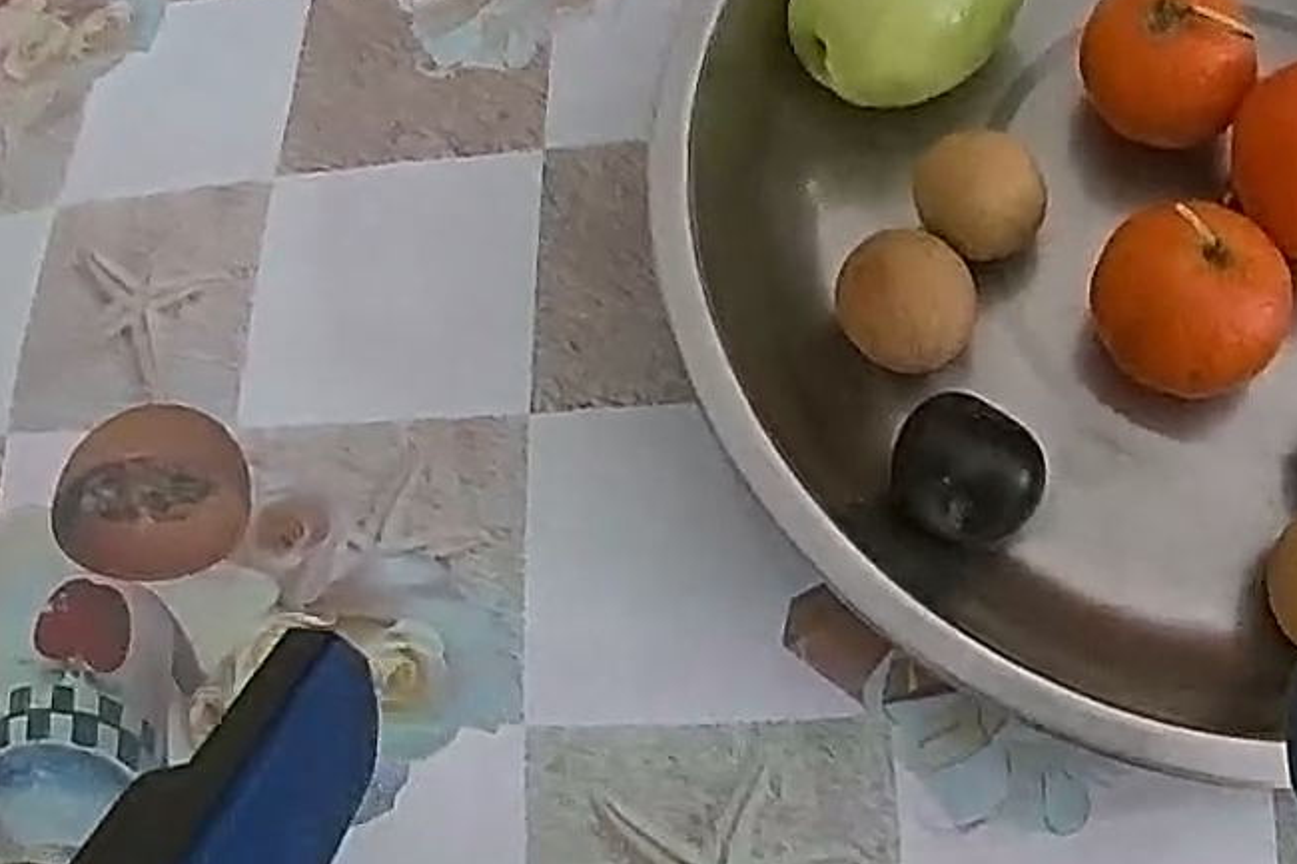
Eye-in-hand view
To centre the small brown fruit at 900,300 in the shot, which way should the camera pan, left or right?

right

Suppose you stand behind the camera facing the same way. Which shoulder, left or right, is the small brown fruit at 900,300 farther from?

left

